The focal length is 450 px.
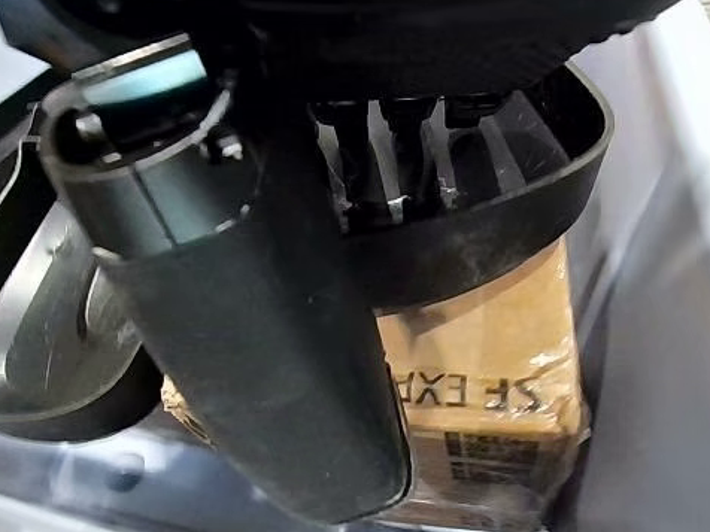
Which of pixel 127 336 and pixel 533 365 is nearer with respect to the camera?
pixel 533 365

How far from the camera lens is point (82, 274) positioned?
0.240 m

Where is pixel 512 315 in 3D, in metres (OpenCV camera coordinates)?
(0.046, 0.014, 0.133)

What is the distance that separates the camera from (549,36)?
2.29 inches

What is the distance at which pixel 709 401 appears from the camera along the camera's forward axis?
4.64 inches

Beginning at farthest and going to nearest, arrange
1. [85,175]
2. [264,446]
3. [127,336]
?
[127,336] > [264,446] > [85,175]

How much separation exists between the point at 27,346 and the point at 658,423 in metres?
0.260

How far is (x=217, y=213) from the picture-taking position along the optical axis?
6.0cm

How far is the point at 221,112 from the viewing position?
5.6 centimetres

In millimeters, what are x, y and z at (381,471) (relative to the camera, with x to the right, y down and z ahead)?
(6, 44, 99)

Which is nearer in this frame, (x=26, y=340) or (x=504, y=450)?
(x=504, y=450)

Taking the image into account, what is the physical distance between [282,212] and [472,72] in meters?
0.034

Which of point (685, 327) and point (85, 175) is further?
point (685, 327)

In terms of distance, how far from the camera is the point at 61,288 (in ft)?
0.777

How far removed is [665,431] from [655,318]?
0.115 feet

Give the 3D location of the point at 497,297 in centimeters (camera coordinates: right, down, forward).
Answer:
(4.3, 0.9, 13.5)

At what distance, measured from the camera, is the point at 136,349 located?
178 mm

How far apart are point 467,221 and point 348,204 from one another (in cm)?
2.9

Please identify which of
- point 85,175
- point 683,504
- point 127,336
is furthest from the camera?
point 127,336

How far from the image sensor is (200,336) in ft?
0.229

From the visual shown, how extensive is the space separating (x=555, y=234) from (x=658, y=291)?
0.058m

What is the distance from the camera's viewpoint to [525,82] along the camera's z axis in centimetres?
6.8

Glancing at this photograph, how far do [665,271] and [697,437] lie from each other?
0.167ft
